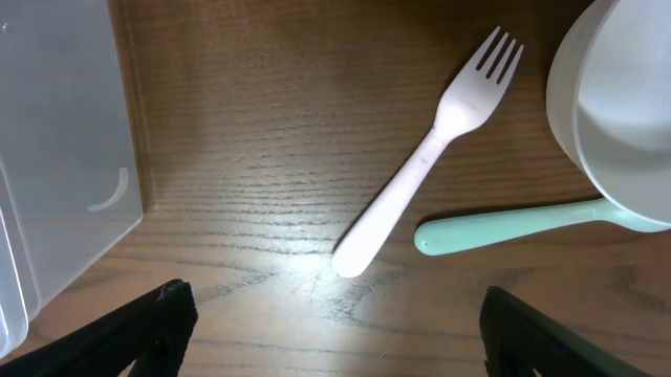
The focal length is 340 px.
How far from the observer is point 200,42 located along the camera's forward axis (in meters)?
0.178

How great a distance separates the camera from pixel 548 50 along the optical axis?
0.549 feet

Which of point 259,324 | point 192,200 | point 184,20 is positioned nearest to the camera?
point 184,20

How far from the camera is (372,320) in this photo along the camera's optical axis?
228mm

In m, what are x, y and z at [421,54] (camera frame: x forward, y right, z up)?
(0.172, 0.045, 0.067)

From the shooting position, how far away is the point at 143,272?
9.00 inches

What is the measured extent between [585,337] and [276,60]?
259mm

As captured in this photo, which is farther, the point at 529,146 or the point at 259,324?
the point at 259,324

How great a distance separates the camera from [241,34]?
175 millimetres

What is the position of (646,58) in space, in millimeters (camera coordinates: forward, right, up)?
(164, 153, 63)

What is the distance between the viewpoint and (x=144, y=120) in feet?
0.637

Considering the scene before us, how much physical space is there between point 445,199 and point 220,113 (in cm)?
13.6

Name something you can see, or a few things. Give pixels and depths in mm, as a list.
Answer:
- white bowl (620, 105): 172 mm

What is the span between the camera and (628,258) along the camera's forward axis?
0.200m

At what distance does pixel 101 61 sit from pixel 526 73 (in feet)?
0.729

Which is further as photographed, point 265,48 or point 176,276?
point 176,276

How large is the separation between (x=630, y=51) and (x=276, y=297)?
239 millimetres

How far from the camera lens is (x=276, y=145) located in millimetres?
193
